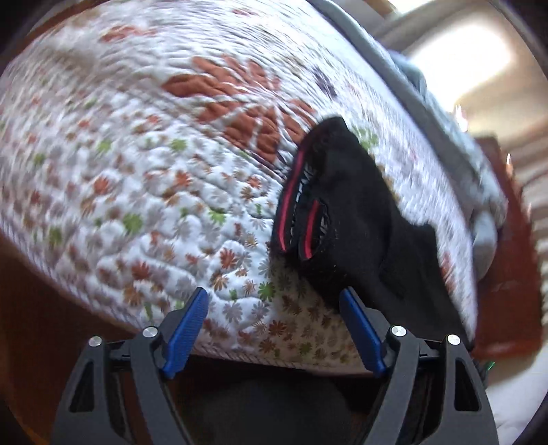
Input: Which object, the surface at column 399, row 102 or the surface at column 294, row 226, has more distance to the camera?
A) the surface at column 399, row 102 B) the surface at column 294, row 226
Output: A)
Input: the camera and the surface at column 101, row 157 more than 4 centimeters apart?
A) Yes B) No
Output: A)
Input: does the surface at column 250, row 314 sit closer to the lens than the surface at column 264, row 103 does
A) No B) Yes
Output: B)
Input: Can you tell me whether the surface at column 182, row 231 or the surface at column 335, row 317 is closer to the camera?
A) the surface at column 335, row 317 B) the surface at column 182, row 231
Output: B)
